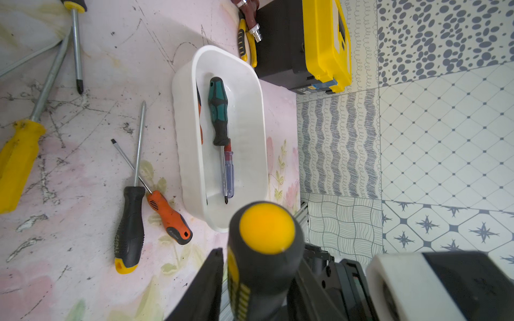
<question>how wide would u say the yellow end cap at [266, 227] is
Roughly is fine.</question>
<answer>0.02 metres.</answer>
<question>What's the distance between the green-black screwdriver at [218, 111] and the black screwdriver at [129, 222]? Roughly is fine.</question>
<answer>0.19 metres.</answer>
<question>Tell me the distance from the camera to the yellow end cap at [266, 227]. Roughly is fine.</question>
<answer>0.06 metres.</answer>
